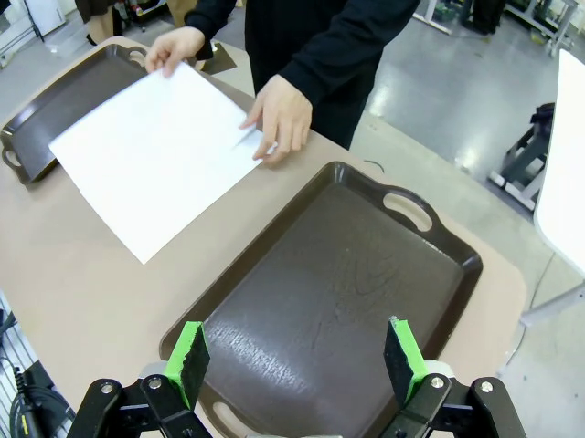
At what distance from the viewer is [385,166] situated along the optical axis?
5.684ft

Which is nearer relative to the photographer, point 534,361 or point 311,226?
point 311,226

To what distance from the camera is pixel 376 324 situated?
425 mm

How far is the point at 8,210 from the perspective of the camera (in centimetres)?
48.7

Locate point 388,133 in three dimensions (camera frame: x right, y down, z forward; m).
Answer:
(0.559, -0.577, 1.850)

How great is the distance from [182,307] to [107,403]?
369mm

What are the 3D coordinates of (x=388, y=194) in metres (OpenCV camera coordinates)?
(0.150, -0.057, 0.509)

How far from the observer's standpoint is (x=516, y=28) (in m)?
2.99

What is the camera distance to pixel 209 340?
1.336ft

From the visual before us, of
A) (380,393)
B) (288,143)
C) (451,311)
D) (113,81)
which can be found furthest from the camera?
(113,81)

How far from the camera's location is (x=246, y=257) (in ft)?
1.46

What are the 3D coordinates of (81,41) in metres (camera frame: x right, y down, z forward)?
(-1.994, -1.786, 2.277)

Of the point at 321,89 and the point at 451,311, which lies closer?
the point at 451,311

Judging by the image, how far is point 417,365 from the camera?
101 mm

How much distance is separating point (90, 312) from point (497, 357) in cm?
60.8

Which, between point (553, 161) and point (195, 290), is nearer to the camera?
point (195, 290)

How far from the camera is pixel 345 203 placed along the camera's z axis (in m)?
0.51

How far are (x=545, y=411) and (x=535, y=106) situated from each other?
2.44 metres

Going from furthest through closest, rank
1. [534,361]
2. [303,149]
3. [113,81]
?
[534,361] > [113,81] > [303,149]

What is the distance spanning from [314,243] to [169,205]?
0.24 metres

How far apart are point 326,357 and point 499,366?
267 mm

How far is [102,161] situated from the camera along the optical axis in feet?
1.56

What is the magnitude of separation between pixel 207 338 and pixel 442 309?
1.084 feet
